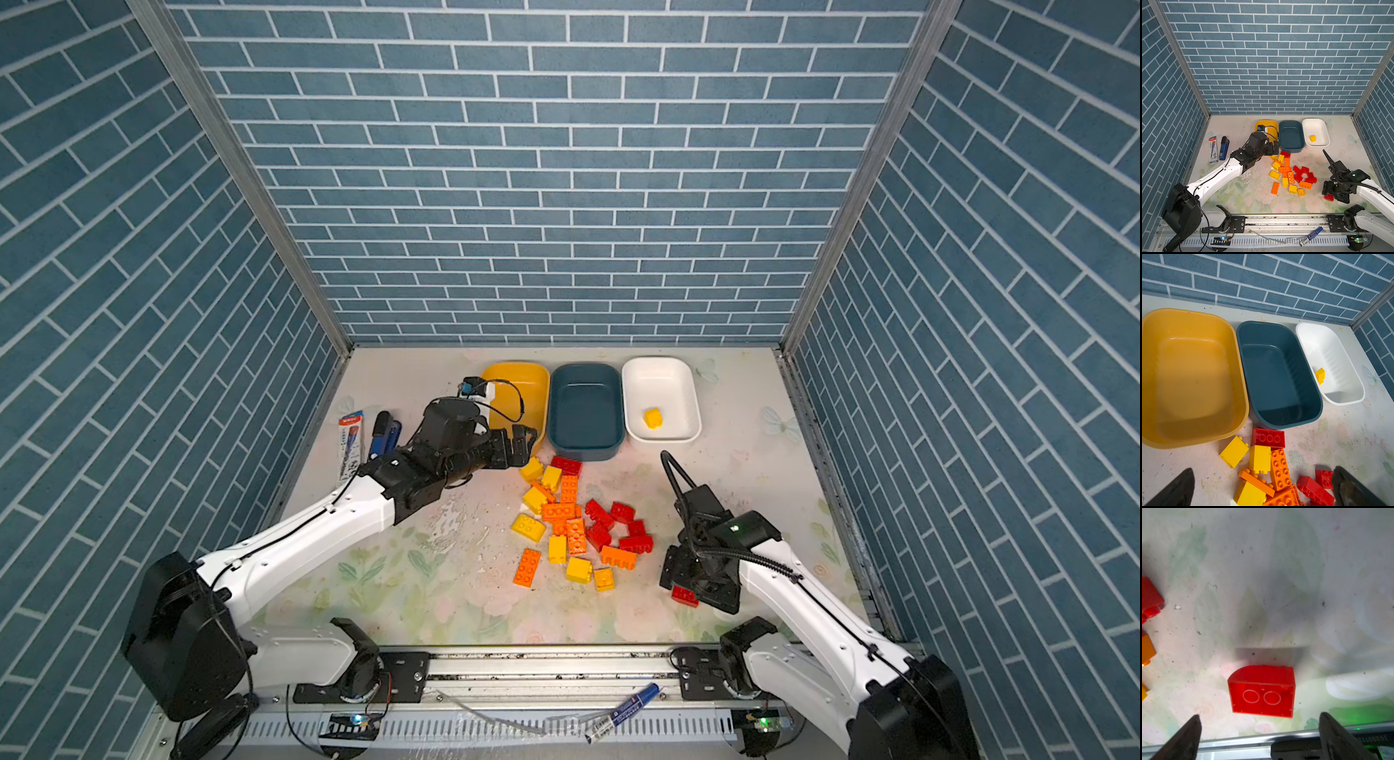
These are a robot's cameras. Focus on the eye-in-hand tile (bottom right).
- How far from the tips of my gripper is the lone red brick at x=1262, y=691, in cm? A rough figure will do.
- 2 cm
